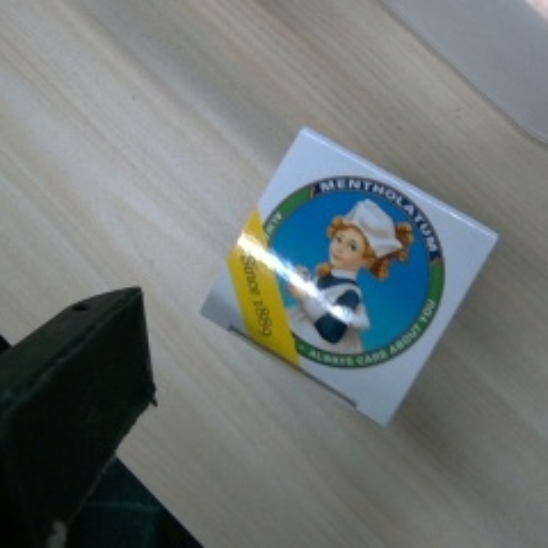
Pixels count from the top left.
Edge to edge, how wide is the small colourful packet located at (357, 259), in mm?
~44 mm
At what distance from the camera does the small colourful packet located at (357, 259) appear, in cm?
~9.7 cm
